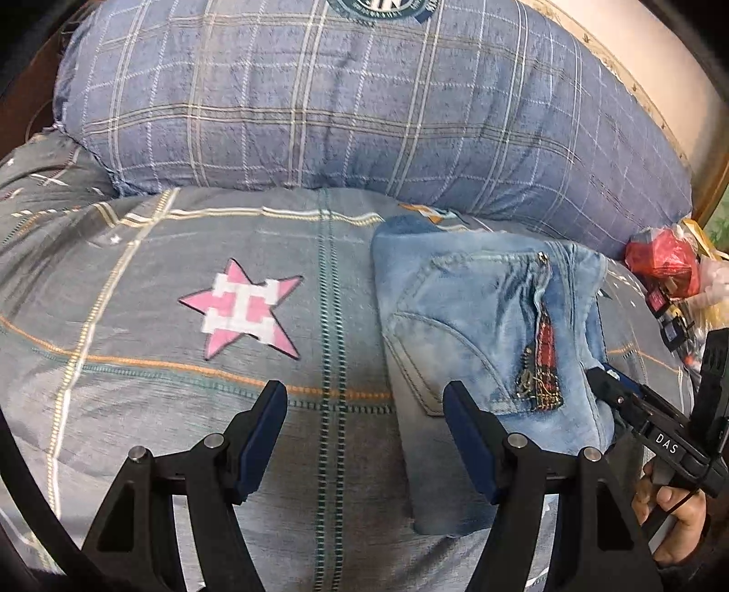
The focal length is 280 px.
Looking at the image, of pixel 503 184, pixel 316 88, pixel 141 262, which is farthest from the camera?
pixel 503 184

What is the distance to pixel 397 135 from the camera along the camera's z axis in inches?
12.31

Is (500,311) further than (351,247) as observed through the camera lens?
No

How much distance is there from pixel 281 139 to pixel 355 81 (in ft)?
0.402

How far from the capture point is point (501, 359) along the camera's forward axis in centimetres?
14.0

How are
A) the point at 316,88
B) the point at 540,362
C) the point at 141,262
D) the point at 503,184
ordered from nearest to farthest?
1. the point at 540,362
2. the point at 141,262
3. the point at 316,88
4. the point at 503,184

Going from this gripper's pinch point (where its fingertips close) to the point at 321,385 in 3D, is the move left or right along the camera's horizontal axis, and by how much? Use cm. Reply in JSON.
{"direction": "left", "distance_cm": 2.7}

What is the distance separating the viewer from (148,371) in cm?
14.9

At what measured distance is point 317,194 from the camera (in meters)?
0.326

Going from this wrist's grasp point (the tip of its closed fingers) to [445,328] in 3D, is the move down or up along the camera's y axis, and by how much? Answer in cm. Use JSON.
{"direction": "up", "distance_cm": 2.5}

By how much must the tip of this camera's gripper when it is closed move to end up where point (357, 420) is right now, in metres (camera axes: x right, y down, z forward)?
(-0.003, 0.032, 0.032)

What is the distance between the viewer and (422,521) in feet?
0.351

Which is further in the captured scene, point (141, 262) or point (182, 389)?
point (141, 262)

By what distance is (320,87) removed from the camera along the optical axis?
10.24 inches

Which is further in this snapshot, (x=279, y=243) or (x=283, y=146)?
(x=283, y=146)

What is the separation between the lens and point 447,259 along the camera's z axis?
0.571ft

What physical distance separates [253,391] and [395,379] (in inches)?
3.47

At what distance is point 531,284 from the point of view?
16.0cm

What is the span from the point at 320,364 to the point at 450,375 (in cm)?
8.5

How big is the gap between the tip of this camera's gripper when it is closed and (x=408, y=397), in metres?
0.031

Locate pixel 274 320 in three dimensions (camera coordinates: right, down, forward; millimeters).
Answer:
(-65, 6, 195)

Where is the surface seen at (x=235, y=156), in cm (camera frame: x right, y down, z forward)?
(-17.0, -20.6, 29.8)

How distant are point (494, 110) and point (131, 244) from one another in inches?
20.06

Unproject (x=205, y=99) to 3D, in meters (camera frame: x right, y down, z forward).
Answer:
(-0.204, -0.274, 0.236)

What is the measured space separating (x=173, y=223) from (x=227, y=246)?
0.101 m

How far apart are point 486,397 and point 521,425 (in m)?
0.026

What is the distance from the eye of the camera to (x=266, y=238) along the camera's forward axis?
25.1 centimetres
